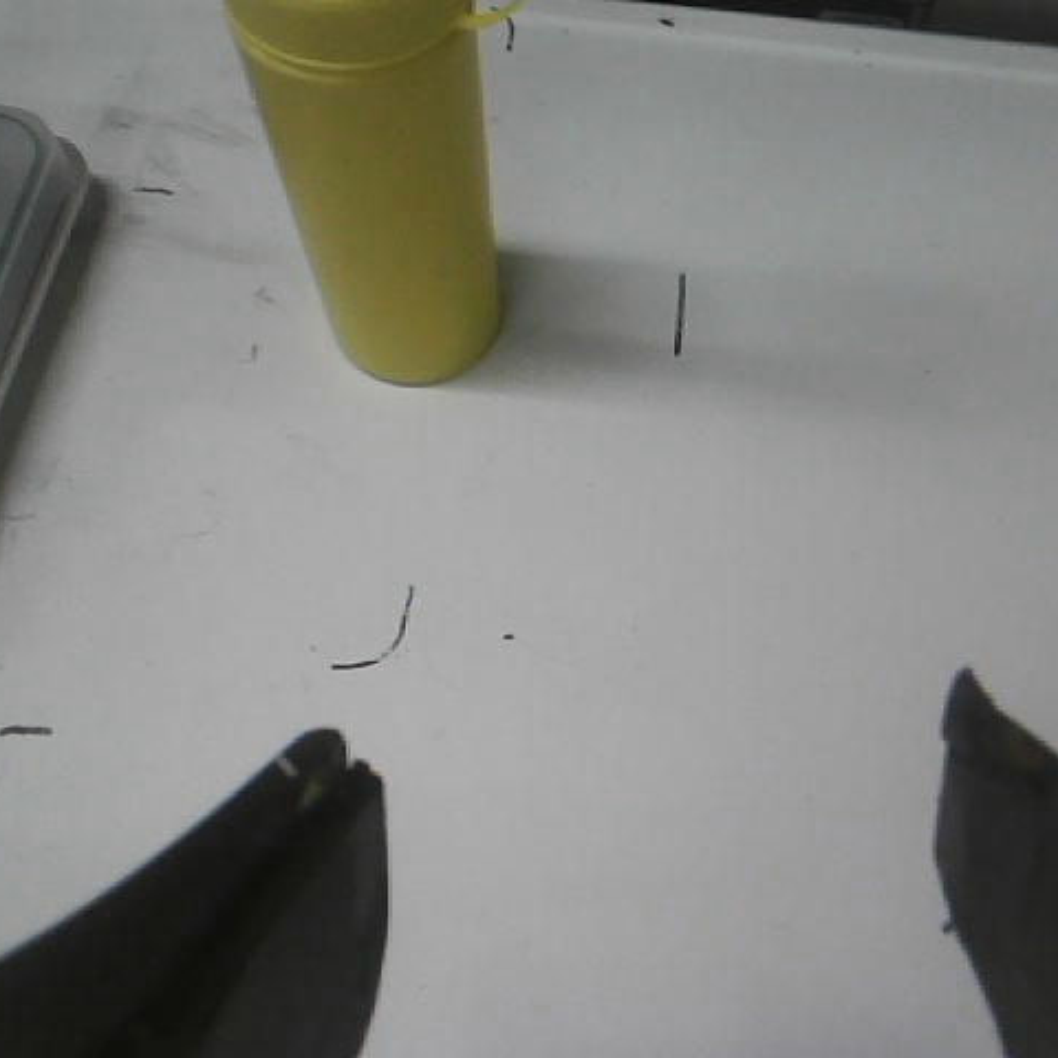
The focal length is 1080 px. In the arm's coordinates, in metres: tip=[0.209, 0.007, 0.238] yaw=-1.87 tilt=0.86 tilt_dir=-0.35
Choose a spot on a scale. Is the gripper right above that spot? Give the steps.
Scale: at (9, 181)
Spot straight below the gripper: (622, 986)
Error right in the image ≈ -0.209 m
Error up in the image ≈ 0.253 m
Image right, in the arm's axes = (cos(yaw), sin(yaw)) = (cos(-1.87), sin(-1.87)) = (-0.295, -0.956)
Image up, in the arm's axes = (-sin(yaw), cos(yaw)) = (0.956, -0.295)
Move = error right · image right + error up · image up = -0.209 · (-0.295, -0.956) + 0.253 · (0.956, -0.295) = (0.304, 0.125) m
New position = tip + move = (0.209, 0.007) + (0.304, 0.125) = (0.513, 0.132) m
Length of the move = √(0.304² + 0.125²) = 0.329 m
Lined up (within 0.02 m)? 0.329 ≥ 0.02, so no
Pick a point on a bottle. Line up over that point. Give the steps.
Bottle: at (366, 87)
Spot straight below the gripper: (622, 986)
Error right in the image ≈ -0.065 m
Error up in the image ≈ 0.196 m
Image right, in the arm's axes = (cos(yaw), sin(yaw)) = (cos(-1.87), sin(-1.87)) = (-0.295, -0.956)
Image up, in the arm's axes = (-sin(yaw), cos(yaw)) = (0.956, -0.295)
Move = error right · image right + error up · image up = -0.065 · (-0.295, -0.956) + 0.196 · (0.956, -0.295) = (0.207, 0.004) m
New position = tip + move = (0.209, 0.007) + (0.207, 0.004) = (0.416, 0.011) m
Length of the move = √(0.207² + 0.004²) = 0.207 m
Already lined up (within 0.02 m)? 0.207 ≥ 0.02, so no
